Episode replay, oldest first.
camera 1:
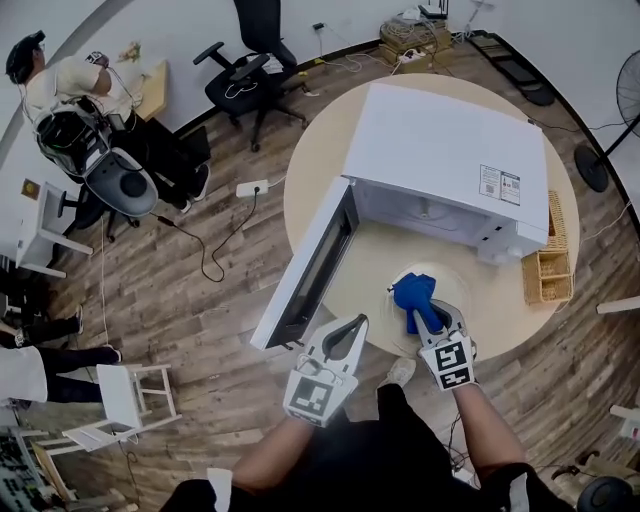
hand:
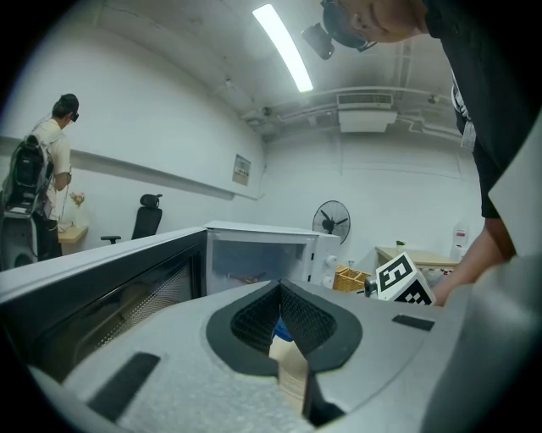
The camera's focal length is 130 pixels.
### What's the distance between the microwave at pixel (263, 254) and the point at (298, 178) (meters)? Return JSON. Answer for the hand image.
{"estimate_m": 2.34}

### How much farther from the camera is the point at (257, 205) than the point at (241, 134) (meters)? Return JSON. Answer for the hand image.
{"estimate_m": 0.70}

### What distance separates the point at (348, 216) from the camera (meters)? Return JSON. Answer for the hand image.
{"estimate_m": 1.98}

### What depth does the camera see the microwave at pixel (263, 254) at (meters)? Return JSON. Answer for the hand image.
{"estimate_m": 0.57}

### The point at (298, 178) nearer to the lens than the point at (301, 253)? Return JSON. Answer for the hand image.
{"estimate": false}

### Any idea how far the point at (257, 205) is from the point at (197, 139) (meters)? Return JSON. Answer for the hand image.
{"estimate_m": 1.88}

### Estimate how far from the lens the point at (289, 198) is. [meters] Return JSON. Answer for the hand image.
{"estimate_m": 2.68}

